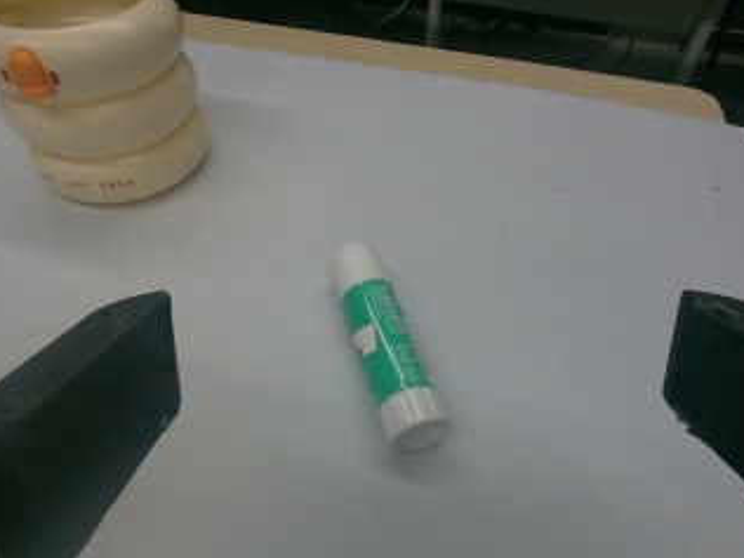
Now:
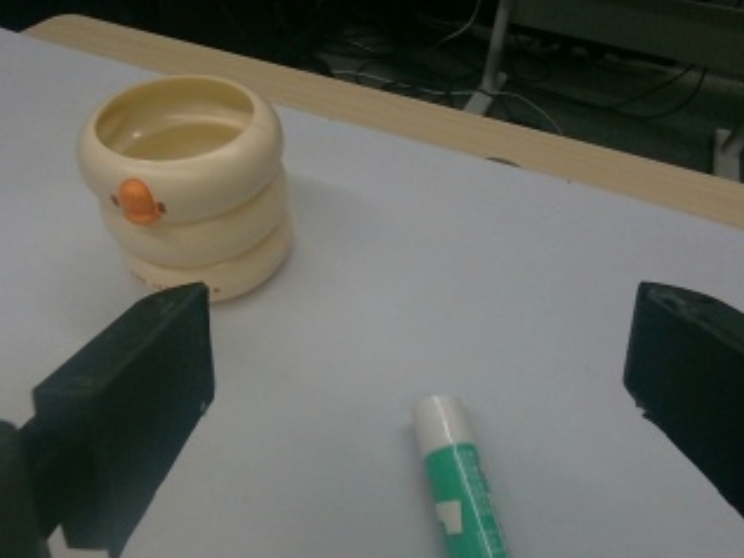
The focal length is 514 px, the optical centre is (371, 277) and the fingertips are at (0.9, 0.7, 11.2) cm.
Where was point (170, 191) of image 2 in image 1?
[62, 60]
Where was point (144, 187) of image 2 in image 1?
[33, 55]
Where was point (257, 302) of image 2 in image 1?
[174, 201]
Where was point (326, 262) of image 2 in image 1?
[245, 165]
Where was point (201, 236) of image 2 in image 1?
[104, 120]
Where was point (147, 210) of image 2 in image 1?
[40, 82]
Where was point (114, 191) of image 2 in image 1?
[3, 65]
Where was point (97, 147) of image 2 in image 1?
out of view
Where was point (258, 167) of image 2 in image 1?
[155, 45]
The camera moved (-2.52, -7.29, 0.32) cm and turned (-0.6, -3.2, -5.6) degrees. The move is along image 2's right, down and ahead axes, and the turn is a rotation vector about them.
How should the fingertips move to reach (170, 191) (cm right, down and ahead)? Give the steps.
In image 1: (62, 60)
Lens distortion: small
Corrected for the turn = (62, 60) rotated by (0.6, 3.2, 5.6) degrees = (120, 33)
Parallax in y = 33 − 191 = -158 px
Pixels from centre = 33 − 277 = -244 px
Depth = (focal length × move down − pixels from centre × move ahead) ÷ parallax = (514 × (-7.29) − (-244) × 0.32) ÷ (-158) = (-3747.06 − (-78.08)) ÷ (-158) = -3668.98 ÷ (-158) = 23.2 cm
Right of the camera = (x − centre x) × depth ÷ focal length = (170 − 371) × 23.2 ÷ 514 = -9.1 cm
Down from the camera = (y − centre y) × depth ÷ focal length = (191 − 277) × 23.2 ÷ 514 = -3.9 cm
From the fingertips = (right, down, depth) − fingertips = (-9.1, -3.9, 23.2) − (0.9, 0.7, 11.2) = (-10.0, -4.6, 12.0) cm
Between the fingers? no
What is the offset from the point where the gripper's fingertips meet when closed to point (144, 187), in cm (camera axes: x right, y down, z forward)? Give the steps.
In image 1: (33, 55)
Lens distortion: small
Corrected for the turn = (33, 55) rotated by (0.6, 3.2, 5.6) degrees = (94, 26)
Parallax in y = 26 − 187 = -161 px
Pixels from centre = 26 − 277 = -251 px
Depth = (focal length × move down − pixels from centre × move ahead) ÷ parallax = (514 × (-7.29) − (-251) × 0.32) ÷ (-161) = (-3747.06 − (-80.32)) ÷ (-161) = -3666.74 ÷ (-161) = 22.8 cm
Right of the camera = (x − centre x) × depth ÷ focal length = (144 − 371) × 22.8 ÷ 514 = -10.1 cm
Down from the camera = (y − centre y) × depth ÷ focal length = (187 − 277) × 22.8 ÷ 514 = -4.0 cm
From the fingertips = (right, down, depth) − fingertips = (-10.1, -4.0, 22.8) − (0.9, 0.7, 11.2) = (-11.0, -4.7, 11.6) cm
Between the fingers? no
